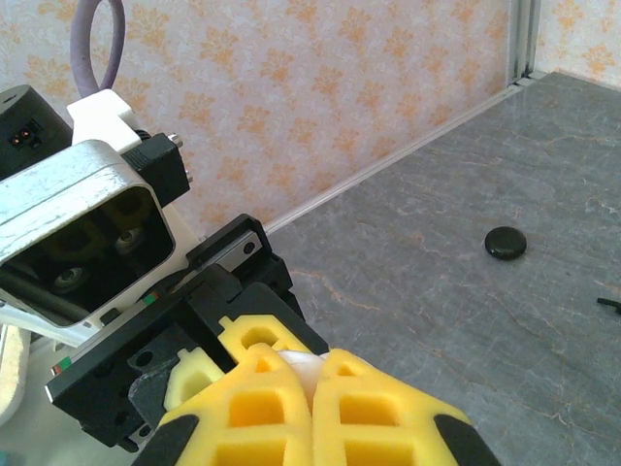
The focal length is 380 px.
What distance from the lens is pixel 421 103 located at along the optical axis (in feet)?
2.46

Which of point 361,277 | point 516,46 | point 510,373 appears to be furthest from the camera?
point 516,46

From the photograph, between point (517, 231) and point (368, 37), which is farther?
point (368, 37)

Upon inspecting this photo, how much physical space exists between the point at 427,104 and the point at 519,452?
613 mm

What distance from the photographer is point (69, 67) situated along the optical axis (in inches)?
19.17

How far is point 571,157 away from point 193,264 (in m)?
0.61

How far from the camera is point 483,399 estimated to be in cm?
39.3

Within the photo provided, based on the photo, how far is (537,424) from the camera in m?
0.36

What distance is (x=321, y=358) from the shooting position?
0.09 meters

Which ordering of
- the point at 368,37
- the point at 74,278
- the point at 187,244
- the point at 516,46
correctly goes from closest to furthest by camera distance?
the point at 74,278 < the point at 187,244 < the point at 368,37 < the point at 516,46

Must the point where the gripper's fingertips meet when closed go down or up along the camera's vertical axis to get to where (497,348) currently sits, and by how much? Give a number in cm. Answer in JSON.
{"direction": "down", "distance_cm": 9.7}

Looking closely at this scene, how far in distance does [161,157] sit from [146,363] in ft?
0.24

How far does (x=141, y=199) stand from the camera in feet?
0.33

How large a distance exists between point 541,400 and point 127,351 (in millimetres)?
402

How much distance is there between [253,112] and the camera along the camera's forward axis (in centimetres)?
62.2

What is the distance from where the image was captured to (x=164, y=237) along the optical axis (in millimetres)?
117

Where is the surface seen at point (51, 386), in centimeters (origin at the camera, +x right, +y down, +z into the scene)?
(-8.7, 5.2, 12.4)

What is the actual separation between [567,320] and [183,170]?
0.45m

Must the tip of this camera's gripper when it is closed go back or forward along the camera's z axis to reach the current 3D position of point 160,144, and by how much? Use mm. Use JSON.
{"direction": "forward", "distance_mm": 23}

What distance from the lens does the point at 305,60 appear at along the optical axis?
608mm

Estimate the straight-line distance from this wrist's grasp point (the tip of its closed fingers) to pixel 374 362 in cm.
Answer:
39.1

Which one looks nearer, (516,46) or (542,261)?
(542,261)

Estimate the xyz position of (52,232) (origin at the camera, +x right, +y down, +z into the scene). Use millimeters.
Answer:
(-61, 1, 87)

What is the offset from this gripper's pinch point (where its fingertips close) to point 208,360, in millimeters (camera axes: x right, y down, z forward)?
(-35, 8, 31)

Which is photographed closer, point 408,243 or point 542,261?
point 542,261

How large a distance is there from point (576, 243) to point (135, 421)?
1.707ft

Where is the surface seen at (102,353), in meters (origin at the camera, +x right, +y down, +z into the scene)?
(-0.073, 0.043, 0.129)
